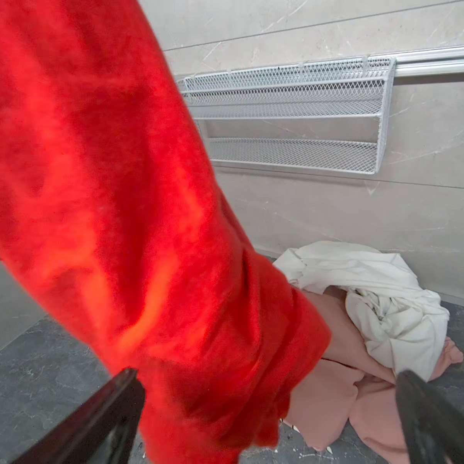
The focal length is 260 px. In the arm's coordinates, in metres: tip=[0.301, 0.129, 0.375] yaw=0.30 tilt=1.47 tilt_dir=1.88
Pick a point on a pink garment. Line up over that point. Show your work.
Pink garment: at (347, 389)
Going straight down, the gripper lands: below the picture
Gap right in the picture ≈ 0.094 m
Gap up in the picture ≈ 0.154 m
Picture right, in the arm's axes = (cos(yaw), sin(yaw)) = (cos(0.30), sin(0.30)) = (0.955, 0.296)
Picture up, in the arm's axes = (-sin(yaw), cos(yaw)) = (-0.296, 0.955)
Move = gap right · picture right + gap up · picture up = 0.094 · (0.955, 0.296) + 0.154 · (-0.296, 0.955) = (0.044, 0.175) m
New position = tip + move = (0.301, 0.129) + (0.044, 0.175) = (0.345, 0.304) m
Length of the move = √(0.044² + 0.175²) = 0.180 m
Lined up already (within 0.02 m)? 0.180 ≥ 0.02, so no
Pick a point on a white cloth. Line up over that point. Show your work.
White cloth: at (398, 316)
Going straight down, the gripper lands: below the picture
Gap right in the picture ≈ 0.199 m
Gap up in the picture ≈ 0.240 m
Picture right, in the arm's axes = (cos(yaw), sin(yaw)) = (cos(0.30), sin(0.30)) = (0.955, 0.296)
Picture up, in the arm's axes = (-sin(yaw), cos(yaw)) = (-0.296, 0.955)
Move = gap right · picture right + gap up · picture up = 0.199 · (0.955, 0.296) + 0.240 · (-0.296, 0.955) = (0.119, 0.288) m
New position = tip + move = (0.301, 0.129) + (0.119, 0.288) = (0.420, 0.417) m
Length of the move = √(0.119² + 0.288²) = 0.312 m
Lined up already (within 0.02 m)? 0.312 ≥ 0.02, so no
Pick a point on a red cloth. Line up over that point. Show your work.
Red cloth: at (56, 131)
Going straight down, the gripper lands: below the picture
Gap right in the picture ≈ -0.062 m
Gap up in the picture ≈ 0.037 m
Picture right, in the arm's axes = (cos(yaw), sin(yaw)) = (cos(0.30), sin(0.30)) = (0.955, 0.296)
Picture up, in the arm's axes = (-sin(yaw), cos(yaw)) = (-0.296, 0.955)
Move = gap right · picture right + gap up · picture up = -0.062 · (0.955, 0.296) + 0.037 · (-0.296, 0.955) = (-0.070, 0.017) m
New position = tip + move = (0.301, 0.129) + (-0.070, 0.017) = (0.231, 0.146) m
Length of the move = √((-0.070)² + 0.017²) = 0.072 m
Lined up already (within 0.02 m)? 0.072 ≥ 0.02, so no
